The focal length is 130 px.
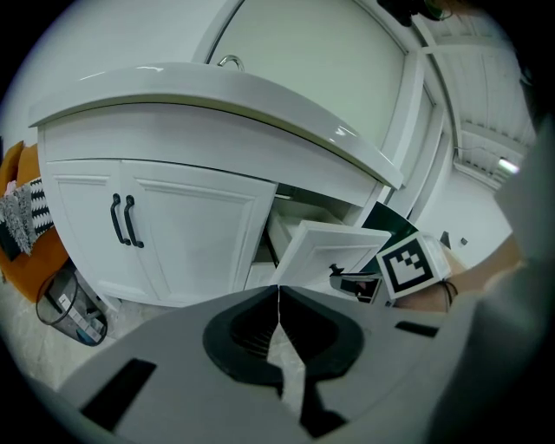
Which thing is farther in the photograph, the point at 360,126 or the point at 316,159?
the point at 360,126

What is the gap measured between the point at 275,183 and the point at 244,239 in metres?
0.14

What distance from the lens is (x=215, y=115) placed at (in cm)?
15.1

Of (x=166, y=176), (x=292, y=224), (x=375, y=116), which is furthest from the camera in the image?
(x=375, y=116)

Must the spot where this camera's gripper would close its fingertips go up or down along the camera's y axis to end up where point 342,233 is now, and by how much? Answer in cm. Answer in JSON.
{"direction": "up", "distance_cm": 3.5}

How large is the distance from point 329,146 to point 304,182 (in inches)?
3.30

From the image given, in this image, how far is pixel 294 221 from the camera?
411 millimetres

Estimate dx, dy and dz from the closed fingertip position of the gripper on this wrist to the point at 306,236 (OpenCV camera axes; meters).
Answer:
(0.032, -0.034, 0.064)

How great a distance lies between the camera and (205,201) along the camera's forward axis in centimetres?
22.0

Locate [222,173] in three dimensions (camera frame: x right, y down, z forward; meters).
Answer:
(-0.092, -0.083, 0.203)

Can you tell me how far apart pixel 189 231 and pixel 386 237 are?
444mm

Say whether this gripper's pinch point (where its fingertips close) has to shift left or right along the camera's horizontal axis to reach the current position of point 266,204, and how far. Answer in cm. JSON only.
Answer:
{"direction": "left", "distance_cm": 2.9}

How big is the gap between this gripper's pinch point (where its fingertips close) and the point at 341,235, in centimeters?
13.1

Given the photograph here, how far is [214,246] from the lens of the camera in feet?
0.92

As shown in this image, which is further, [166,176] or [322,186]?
[322,186]

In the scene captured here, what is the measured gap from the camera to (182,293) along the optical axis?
336 millimetres

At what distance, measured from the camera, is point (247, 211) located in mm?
257

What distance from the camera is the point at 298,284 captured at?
0.27m

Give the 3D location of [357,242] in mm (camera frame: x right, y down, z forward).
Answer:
(154, 39, 226)

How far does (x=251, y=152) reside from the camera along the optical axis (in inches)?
7.82

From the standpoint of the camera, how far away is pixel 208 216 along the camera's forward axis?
0.778 feet

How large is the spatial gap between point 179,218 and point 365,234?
1.165 feet

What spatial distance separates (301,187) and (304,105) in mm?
150

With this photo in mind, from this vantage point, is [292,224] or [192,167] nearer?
[192,167]

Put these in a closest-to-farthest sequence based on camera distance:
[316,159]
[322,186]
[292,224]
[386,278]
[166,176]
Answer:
1. [386,278]
2. [166,176]
3. [316,159]
4. [322,186]
5. [292,224]

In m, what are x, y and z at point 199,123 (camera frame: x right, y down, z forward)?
(-0.114, -0.146, 0.150)

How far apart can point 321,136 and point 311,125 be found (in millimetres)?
25
